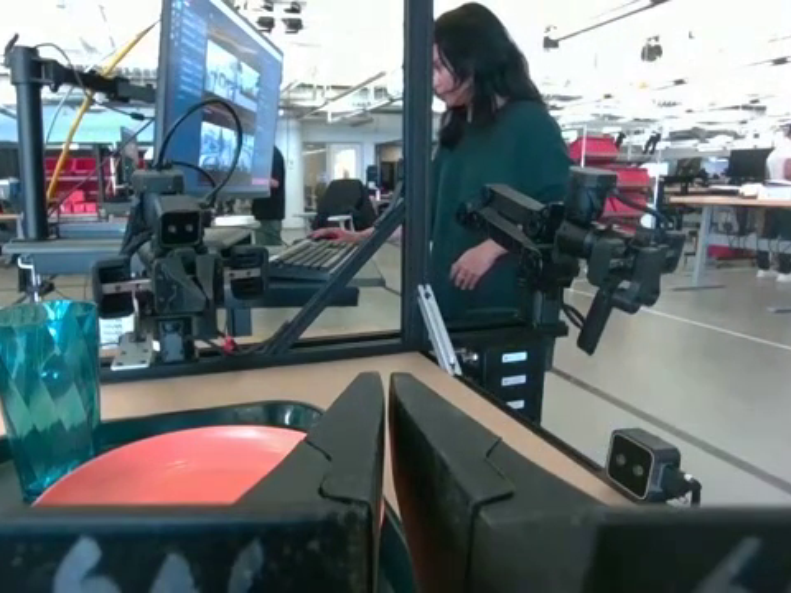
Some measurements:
How far is the cup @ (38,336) from the end of the gripper fingers? Tell me briefly. It's 40.4 cm.
